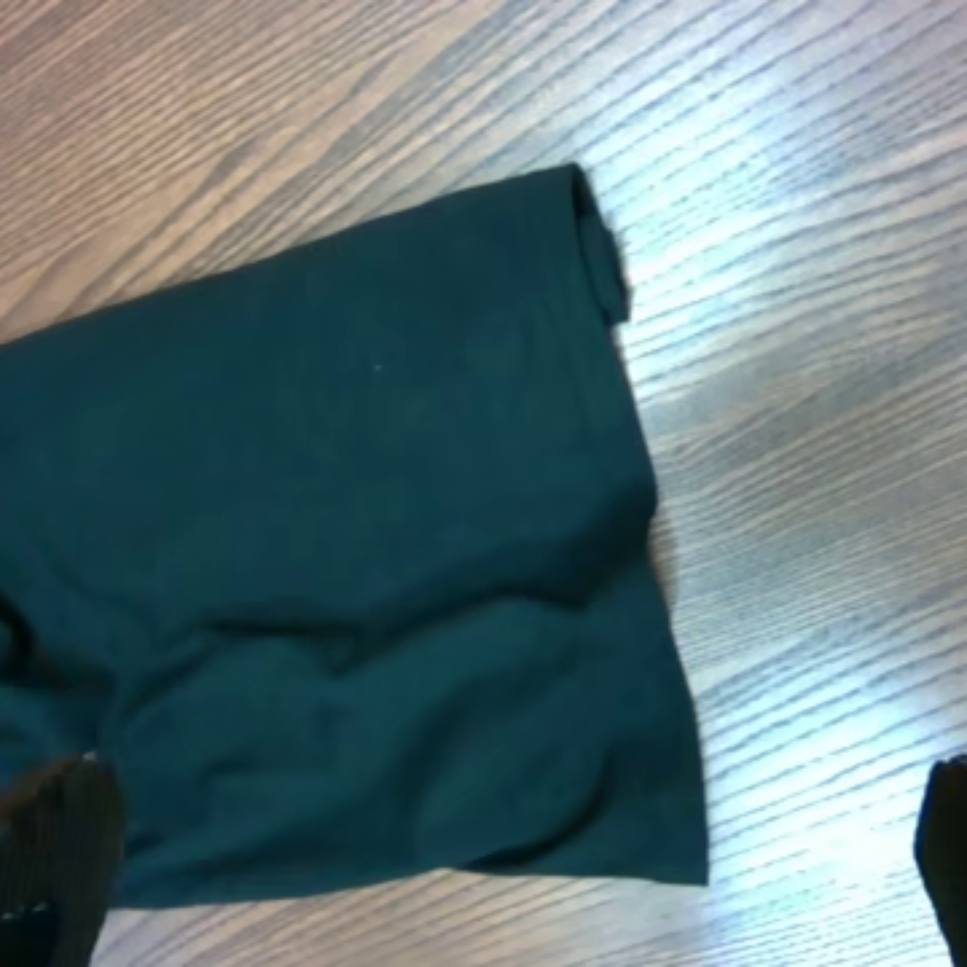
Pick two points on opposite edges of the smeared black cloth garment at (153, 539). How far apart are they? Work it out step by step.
True span ~ 29.3 cm
Endpoints: (115, 306), (212, 900)
Span in pixels = sqrt((212 - 115)**2 + (900 - 306)**2) = 602 px
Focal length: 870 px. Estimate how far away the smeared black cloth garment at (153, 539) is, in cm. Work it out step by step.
Distance = focal length * true span / span in pixels = 870 * 29.3 / 602 = 42.3 cm
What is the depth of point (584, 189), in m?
0.341
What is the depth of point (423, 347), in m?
0.363
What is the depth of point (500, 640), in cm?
37.8
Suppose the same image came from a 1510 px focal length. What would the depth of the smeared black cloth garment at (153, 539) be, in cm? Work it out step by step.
Distance = focal length * true span / span in pixels = 1510 * 29.3 / 602 = 73.5 cm
